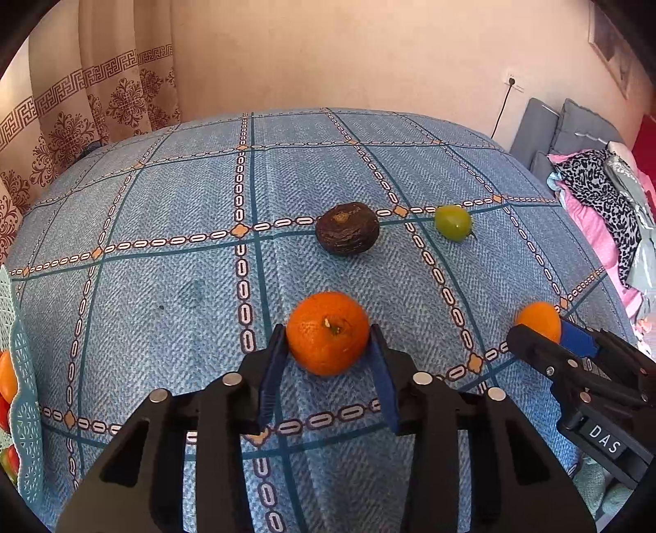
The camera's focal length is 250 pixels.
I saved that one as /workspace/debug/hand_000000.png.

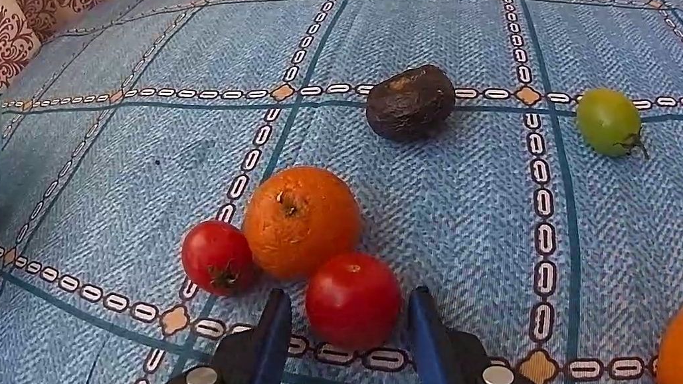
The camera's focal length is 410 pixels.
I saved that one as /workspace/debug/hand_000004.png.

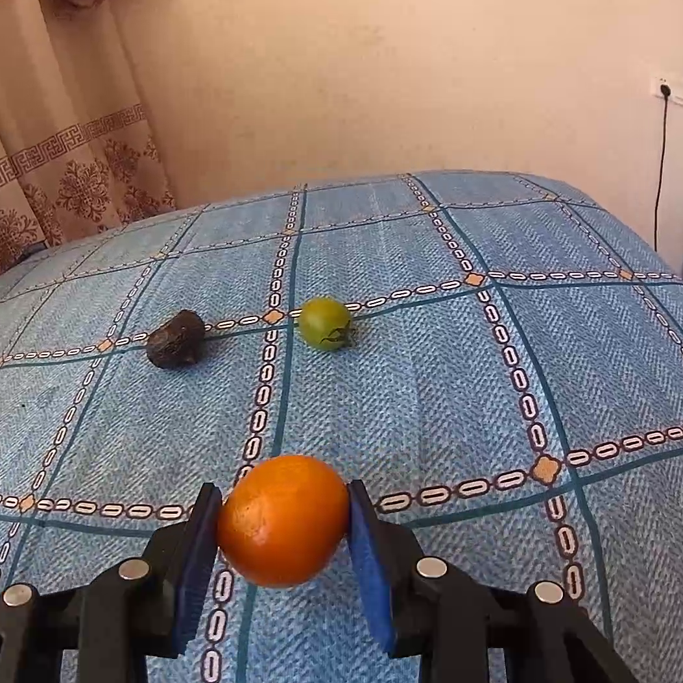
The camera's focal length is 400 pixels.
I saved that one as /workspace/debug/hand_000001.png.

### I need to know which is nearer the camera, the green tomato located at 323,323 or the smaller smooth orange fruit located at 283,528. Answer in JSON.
{"result": "smaller smooth orange fruit"}

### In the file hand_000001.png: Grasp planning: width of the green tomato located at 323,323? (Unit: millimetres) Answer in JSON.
{"result_mm": 29}

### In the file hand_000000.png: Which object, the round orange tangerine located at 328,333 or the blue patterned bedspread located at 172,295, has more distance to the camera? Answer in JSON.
{"result": "blue patterned bedspread"}

